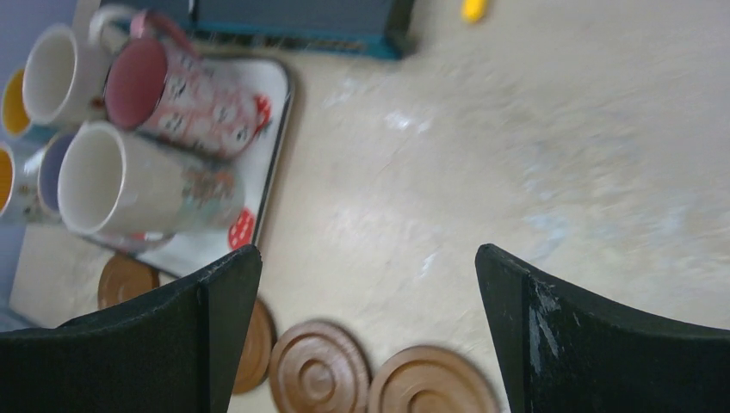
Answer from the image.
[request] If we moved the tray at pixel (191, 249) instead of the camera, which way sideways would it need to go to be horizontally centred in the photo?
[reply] Right.
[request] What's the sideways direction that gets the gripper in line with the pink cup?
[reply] Left.
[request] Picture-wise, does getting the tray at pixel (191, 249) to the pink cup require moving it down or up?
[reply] Up.
